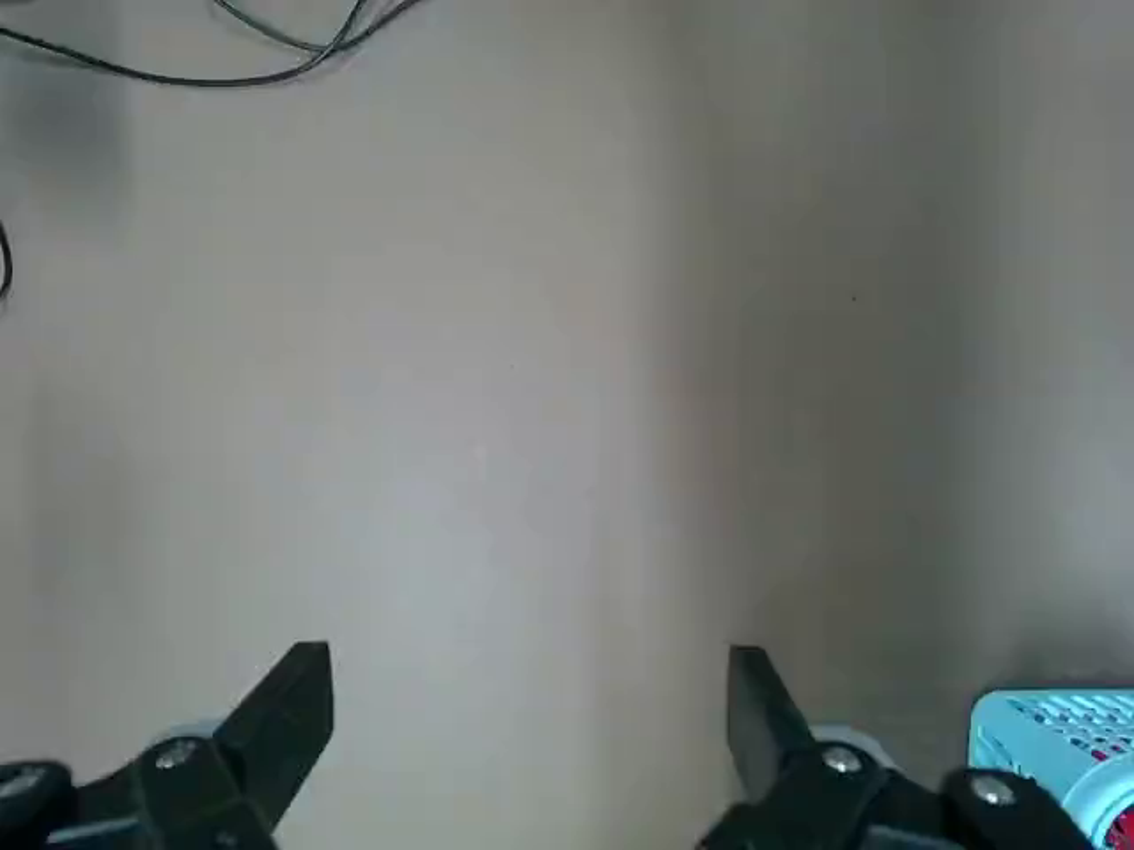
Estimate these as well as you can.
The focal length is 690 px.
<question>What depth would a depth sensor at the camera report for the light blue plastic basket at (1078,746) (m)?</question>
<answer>0.519m</answer>
